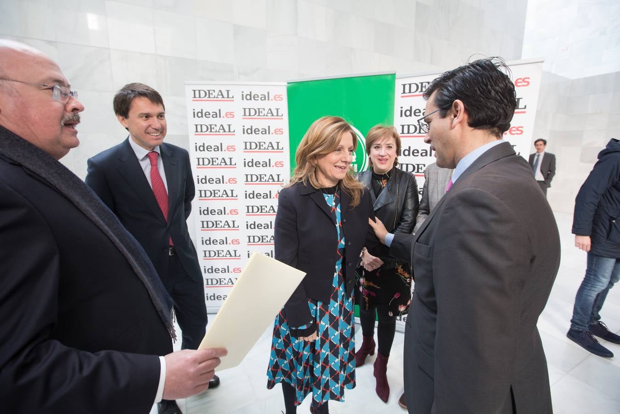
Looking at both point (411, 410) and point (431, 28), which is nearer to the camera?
point (411, 410)

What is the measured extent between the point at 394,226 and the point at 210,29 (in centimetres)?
342

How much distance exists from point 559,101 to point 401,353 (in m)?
10.5

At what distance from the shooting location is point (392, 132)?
205 centimetres

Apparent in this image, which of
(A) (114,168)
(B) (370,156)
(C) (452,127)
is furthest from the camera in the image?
(B) (370,156)

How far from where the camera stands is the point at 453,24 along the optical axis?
18.6ft

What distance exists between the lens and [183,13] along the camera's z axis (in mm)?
3428

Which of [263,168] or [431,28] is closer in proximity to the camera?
[263,168]

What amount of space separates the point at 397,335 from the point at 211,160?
8.66 ft

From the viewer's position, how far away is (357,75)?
261 centimetres

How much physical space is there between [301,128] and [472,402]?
8.47ft

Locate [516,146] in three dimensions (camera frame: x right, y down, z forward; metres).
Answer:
(1.66, -0.48, 2.22)

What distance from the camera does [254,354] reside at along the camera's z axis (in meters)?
2.57

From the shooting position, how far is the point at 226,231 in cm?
304

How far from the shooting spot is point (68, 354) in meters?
0.63

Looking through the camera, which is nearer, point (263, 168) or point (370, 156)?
point (370, 156)

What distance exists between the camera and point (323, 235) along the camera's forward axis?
1.47m

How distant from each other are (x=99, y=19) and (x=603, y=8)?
12.9 meters

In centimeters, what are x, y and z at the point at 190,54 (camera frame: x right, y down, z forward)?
(-152, -194, 355)

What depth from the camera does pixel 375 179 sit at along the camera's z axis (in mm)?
2199

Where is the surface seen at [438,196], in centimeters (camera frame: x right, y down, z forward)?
(101, -8, 218)

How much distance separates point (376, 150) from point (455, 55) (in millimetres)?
5353

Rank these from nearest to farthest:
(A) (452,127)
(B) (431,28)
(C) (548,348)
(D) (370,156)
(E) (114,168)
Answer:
(A) (452,127)
(E) (114,168)
(D) (370,156)
(C) (548,348)
(B) (431,28)
